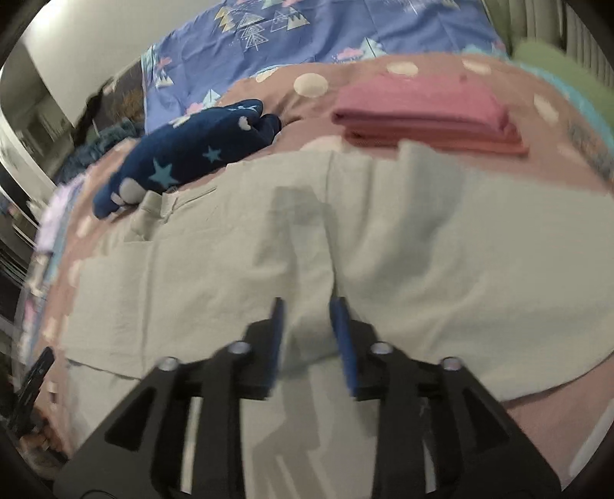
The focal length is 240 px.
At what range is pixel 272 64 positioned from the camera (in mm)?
648

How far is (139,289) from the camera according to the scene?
19.9 cm

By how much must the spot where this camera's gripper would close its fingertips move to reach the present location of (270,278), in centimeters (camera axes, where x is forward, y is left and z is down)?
(2.3, 2.6, -1.3)

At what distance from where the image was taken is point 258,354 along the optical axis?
0.080 m

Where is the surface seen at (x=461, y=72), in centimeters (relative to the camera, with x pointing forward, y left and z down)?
(32.1, -33.1, -36.8)

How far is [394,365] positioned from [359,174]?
0.482 ft

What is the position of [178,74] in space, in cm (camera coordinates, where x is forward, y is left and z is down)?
(68.0, 54.2, -70.6)

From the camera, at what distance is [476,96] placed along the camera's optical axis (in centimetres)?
16.9

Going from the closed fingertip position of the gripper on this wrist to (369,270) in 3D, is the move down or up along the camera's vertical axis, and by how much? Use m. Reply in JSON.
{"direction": "up", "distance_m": 0.021}

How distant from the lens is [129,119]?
770 mm

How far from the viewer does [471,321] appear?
10.0 cm

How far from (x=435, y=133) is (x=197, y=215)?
246 mm

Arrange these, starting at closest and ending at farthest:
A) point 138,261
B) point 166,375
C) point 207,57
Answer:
point 166,375 → point 138,261 → point 207,57

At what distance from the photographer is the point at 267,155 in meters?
0.258

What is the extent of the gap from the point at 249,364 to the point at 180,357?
117mm

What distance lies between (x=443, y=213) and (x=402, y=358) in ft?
0.345

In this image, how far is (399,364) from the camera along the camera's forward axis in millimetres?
69

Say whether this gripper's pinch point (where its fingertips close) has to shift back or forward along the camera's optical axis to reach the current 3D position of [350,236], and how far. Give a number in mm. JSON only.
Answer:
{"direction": "forward", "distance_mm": 24}

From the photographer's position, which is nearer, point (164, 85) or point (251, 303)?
point (251, 303)

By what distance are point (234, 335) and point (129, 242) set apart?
0.661 ft

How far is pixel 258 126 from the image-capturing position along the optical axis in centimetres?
32.2

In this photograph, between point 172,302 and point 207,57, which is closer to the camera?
point 172,302

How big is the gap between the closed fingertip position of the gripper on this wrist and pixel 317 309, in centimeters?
0.5

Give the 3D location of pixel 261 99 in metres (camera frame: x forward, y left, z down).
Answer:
(0.434, 0.100, -0.312)

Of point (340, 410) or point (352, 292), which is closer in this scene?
point (340, 410)

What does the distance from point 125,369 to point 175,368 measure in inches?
7.20

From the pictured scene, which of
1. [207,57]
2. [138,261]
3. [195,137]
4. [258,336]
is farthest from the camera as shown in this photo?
[207,57]
